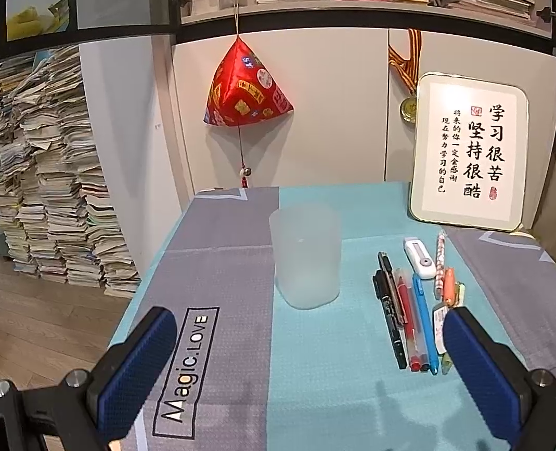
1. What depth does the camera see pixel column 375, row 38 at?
about 0.613 m
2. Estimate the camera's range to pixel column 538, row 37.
about 0.534 m
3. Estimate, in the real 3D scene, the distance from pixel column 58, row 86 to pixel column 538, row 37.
about 1.416 m
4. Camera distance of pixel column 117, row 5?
about 0.444 m
